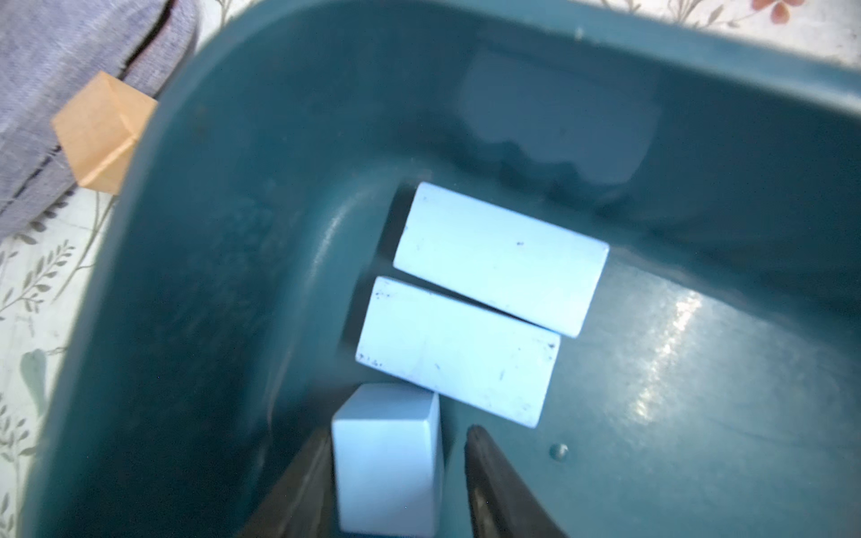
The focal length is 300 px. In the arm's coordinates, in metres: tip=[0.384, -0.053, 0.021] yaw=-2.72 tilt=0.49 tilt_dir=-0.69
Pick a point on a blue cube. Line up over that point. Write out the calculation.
Blue cube: at (386, 459)
Going straight down, the gripper lands at: (410, 436)
Gap right in the picture ≈ -0.002 m
Gap up in the picture ≈ 0.004 m
Picture right, in the arm's axes = (cos(yaw), sin(yaw)) = (cos(-2.72), sin(-2.72)) = (-0.912, -0.409)
Picture up, in the arm's axes = (-sin(yaw), cos(yaw)) = (0.409, -0.912)
Move = gap right * picture right + gap up * picture up = -0.002 * (-0.912, -0.409) + 0.004 * (0.409, -0.912) = (0.003, -0.003) m
New position = tip + move = (0.384, -0.053) + (0.003, -0.003) = (0.387, -0.056) m
Distance to move = sqrt(0.003^2 + (-0.003)^2) = 0.004 m
Already lined up (within 0.02 m)? 0.004 < 0.02, so yes
